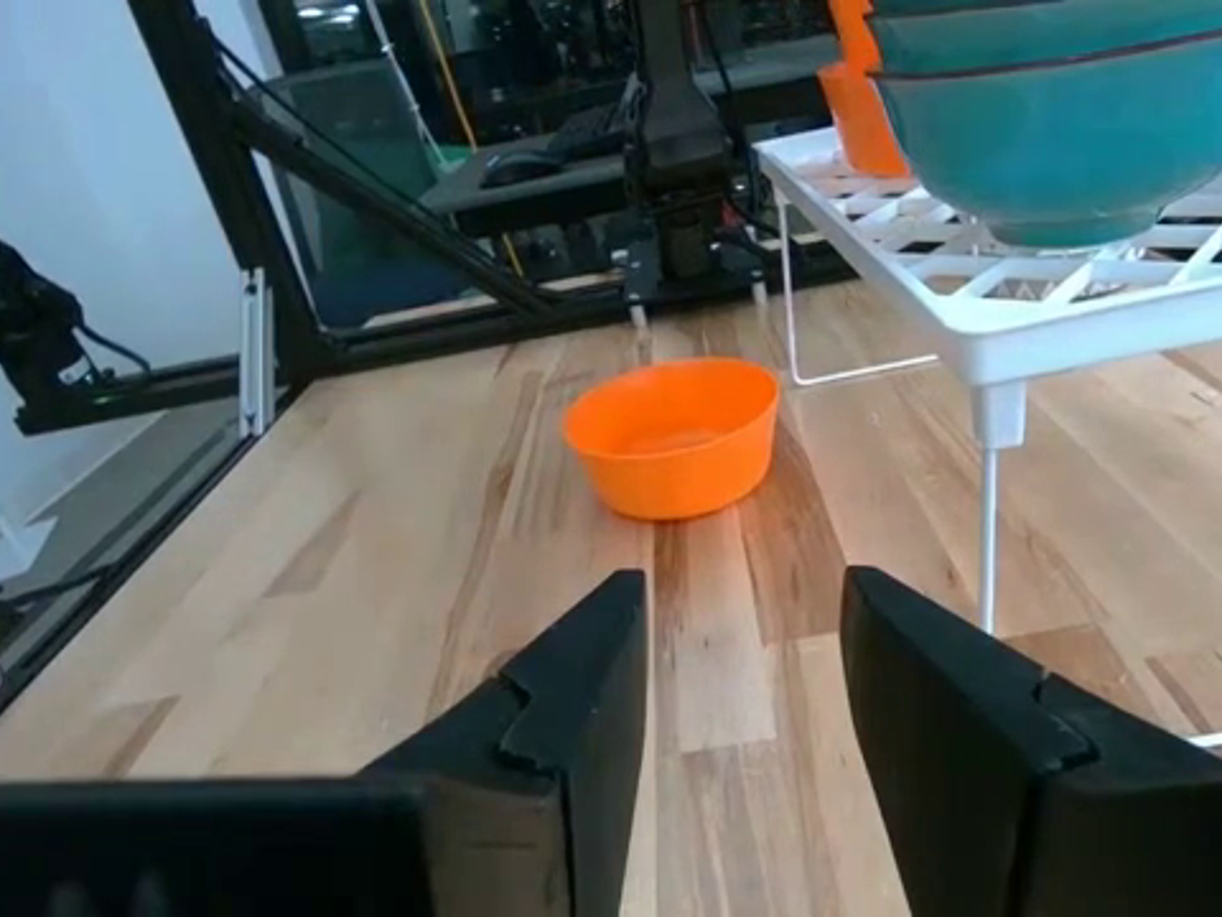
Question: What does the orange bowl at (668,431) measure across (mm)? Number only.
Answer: 99

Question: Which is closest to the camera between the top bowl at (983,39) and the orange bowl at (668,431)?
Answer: top bowl

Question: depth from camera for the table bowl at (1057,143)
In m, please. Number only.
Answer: 0.206

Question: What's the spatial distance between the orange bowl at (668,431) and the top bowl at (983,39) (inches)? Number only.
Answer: 12.9

